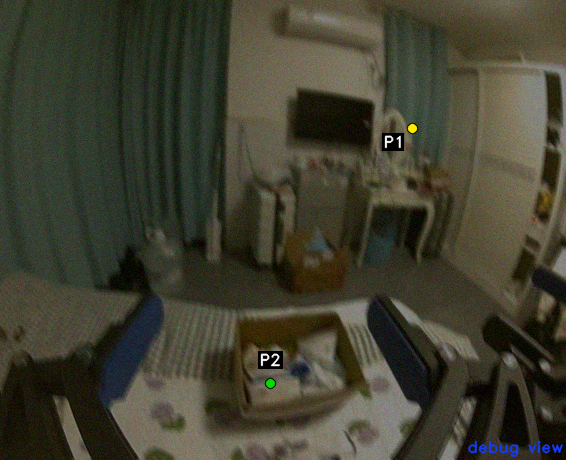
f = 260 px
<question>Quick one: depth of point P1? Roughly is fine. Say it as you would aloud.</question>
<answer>Two hundred thirteen centimetres</answer>
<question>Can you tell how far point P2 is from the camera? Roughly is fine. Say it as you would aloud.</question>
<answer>Thirty-six centimetres</answer>
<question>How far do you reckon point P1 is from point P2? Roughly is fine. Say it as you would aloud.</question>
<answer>Two hundred fifty centimetres</answer>
